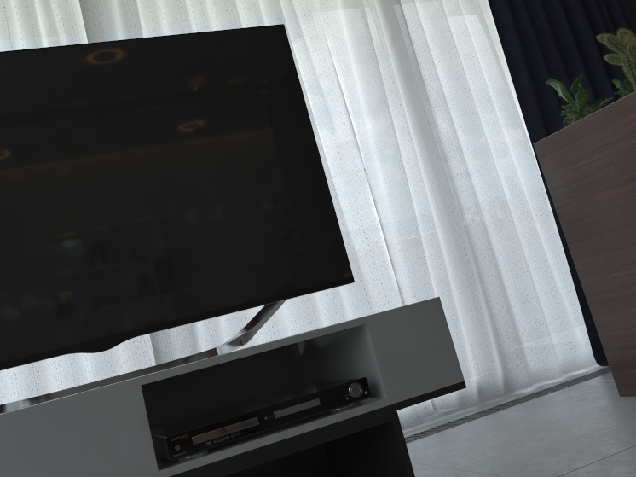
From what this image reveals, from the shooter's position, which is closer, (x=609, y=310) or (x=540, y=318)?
(x=609, y=310)

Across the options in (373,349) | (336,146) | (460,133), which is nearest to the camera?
(373,349)

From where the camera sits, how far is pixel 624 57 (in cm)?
248

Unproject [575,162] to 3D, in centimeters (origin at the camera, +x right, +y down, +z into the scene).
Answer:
(93, -28, 273)

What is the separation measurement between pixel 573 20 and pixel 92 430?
3.54m

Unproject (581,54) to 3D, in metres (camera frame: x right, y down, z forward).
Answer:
(1.43, -1.00, 4.04)

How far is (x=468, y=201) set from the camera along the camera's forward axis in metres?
3.62

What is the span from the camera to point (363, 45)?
3.56m

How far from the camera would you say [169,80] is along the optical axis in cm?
181

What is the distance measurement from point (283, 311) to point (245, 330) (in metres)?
1.33

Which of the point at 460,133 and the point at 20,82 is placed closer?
the point at 20,82

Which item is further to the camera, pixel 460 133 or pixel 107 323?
pixel 460 133

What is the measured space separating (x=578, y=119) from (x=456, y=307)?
1.10m

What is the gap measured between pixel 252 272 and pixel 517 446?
1.16m

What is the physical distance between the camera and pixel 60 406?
4.60 feet

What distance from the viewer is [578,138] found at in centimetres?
269

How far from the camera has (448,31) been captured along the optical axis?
374 cm

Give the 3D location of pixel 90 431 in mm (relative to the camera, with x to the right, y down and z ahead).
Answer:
(-415, 349, 1412)

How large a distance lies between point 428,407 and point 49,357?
6.82 feet

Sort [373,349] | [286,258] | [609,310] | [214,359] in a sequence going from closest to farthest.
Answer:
[214,359], [373,349], [286,258], [609,310]

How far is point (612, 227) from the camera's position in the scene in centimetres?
264

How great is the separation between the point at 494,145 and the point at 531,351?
1.01 meters

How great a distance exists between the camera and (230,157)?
1.83 metres
